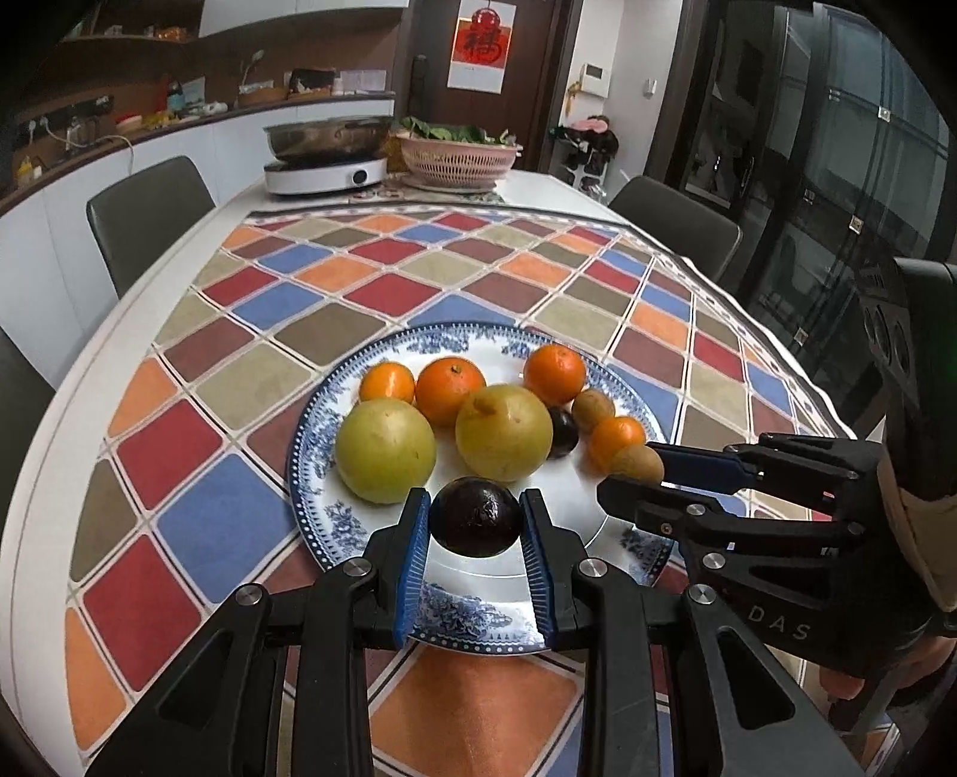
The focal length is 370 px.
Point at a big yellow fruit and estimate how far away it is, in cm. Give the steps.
Position in the image: (383, 441)
Edge pixels: (345, 418), (424, 483)
Size in pixels = sqrt((424 - 345)**2 + (483 - 418)**2) = 102 px
Actual size ~ 4.6 cm
Distance = focal length * actual size / size in pixels = 370 * 4.6 / 102 = 16.7 cm
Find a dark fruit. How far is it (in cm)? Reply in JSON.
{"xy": [477, 519], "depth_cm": 10.2}
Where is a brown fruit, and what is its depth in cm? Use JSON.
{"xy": [590, 408], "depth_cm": 20.8}
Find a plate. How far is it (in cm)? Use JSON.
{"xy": [477, 602], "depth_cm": 13.8}
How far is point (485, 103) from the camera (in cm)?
164.4
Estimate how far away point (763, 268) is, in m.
1.036
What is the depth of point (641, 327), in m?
0.339
